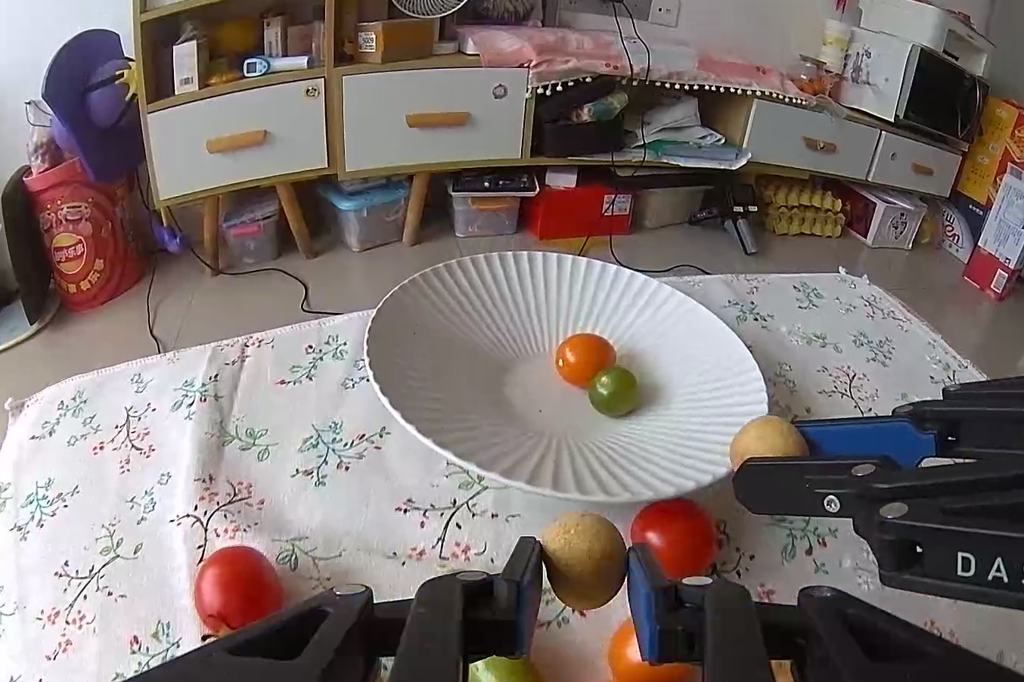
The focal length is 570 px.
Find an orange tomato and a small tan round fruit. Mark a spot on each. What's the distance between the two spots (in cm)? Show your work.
Orange tomato: at (584, 354), depth ≈ 30.3 cm
Small tan round fruit: at (584, 546), depth ≈ 15.0 cm
Gap in the image plane ≈ 7.0 cm
Depth gap = 30.3 - 15.0 = 15.3 cm
Straight-line distance = sqrt(gap in the image plane^2 + depth gap^2) = sqrt(7.0^2 + 15.3^2) = 16.8 cm
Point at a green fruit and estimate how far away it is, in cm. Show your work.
Pixel: (614, 395)
Edge pixels: (590, 402), (637, 382)
Apparent span = sqrt((637 - 590)^2 + (402 - 382)^2) = 51 px
Real span ≈ 2.7 cm
Distance from the camera = focal length * real span / apparent span = 570 * 2.7 / 51 = 30.2 cm
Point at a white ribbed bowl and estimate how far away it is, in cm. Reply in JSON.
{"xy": [458, 348], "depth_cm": 30.1}
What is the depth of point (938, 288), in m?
1.416
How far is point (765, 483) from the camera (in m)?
0.162
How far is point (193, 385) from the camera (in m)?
0.284
